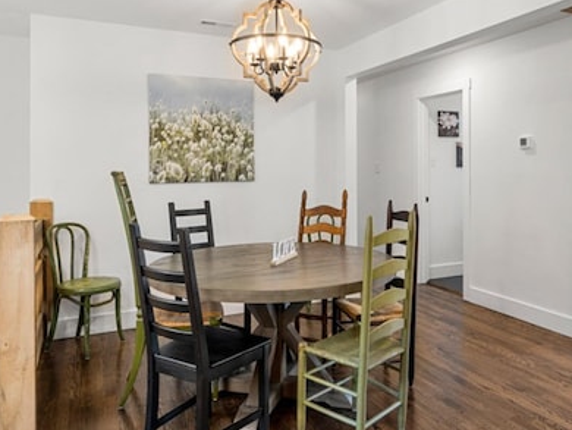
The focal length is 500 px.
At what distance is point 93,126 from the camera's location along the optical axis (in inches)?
162

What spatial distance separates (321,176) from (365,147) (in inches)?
45.6

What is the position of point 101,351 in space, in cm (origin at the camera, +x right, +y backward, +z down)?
(-130, -381, 96)

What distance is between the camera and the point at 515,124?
4.13m

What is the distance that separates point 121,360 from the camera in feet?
11.9

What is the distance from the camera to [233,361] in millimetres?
2305

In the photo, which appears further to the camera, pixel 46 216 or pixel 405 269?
pixel 46 216

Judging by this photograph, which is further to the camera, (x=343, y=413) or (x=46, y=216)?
(x=46, y=216)

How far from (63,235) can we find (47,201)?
302 mm

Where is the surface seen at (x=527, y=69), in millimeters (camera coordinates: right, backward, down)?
(2017, -3971, -1213)

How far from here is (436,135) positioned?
18.0ft

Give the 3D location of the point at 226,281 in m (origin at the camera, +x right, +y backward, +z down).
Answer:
(-0.27, -2.41, 0.30)

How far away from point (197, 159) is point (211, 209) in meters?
0.46

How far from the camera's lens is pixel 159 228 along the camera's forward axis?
436 centimetres

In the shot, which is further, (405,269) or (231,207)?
(231,207)

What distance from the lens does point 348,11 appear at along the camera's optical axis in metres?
3.58

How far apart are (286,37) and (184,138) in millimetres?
1927

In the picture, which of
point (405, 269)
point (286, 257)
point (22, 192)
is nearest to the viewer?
point (405, 269)

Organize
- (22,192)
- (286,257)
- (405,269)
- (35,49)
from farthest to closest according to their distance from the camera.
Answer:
(22,192) → (35,49) → (286,257) → (405,269)

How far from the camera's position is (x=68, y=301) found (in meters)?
4.18

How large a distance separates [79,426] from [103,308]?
163cm

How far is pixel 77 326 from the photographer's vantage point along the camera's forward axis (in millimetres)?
4203

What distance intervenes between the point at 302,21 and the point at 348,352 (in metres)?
1.68
